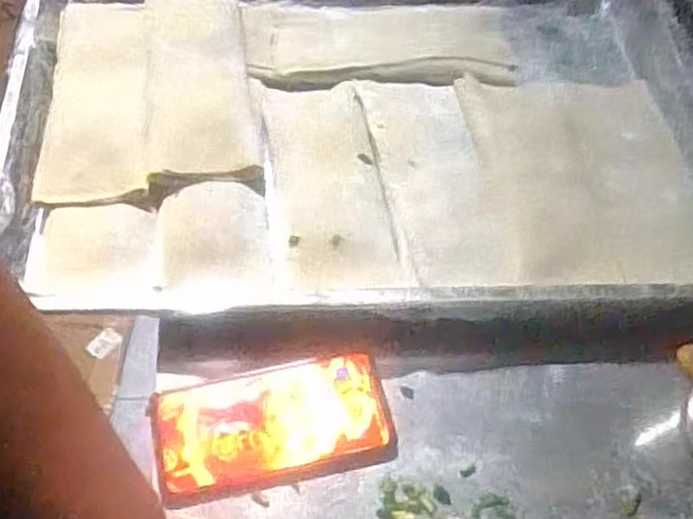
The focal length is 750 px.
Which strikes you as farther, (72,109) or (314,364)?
(72,109)

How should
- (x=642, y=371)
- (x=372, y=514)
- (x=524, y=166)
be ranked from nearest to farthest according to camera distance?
(x=372, y=514), (x=642, y=371), (x=524, y=166)

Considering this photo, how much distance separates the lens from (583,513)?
51.6 cm

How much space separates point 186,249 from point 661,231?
36.9cm

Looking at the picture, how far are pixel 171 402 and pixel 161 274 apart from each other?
0.323ft

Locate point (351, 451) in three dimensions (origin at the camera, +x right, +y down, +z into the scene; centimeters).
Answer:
(0.3, 13.1, 52.0)

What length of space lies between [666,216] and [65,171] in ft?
1.57

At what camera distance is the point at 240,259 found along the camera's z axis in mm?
573

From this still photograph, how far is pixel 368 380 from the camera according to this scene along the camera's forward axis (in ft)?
1.77

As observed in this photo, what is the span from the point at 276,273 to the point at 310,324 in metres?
0.05

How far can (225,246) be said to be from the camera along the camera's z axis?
578 mm

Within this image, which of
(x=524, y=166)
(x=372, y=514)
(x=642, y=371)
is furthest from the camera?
(x=524, y=166)

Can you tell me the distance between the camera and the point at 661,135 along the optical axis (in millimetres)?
654

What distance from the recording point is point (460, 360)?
57.2 centimetres

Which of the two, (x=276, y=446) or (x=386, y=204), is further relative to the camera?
(x=386, y=204)

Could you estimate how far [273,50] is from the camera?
0.69 meters

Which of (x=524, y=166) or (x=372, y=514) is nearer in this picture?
(x=372, y=514)

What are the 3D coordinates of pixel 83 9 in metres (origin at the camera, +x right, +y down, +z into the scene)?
(-0.245, -0.233, 0.682)

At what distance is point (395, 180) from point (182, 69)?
0.21 metres

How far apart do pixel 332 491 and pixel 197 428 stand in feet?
0.33

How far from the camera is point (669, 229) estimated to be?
0.60m

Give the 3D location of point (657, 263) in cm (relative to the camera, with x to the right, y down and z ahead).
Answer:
(23.4, 0.3, 58.3)

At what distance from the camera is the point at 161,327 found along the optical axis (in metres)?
0.52
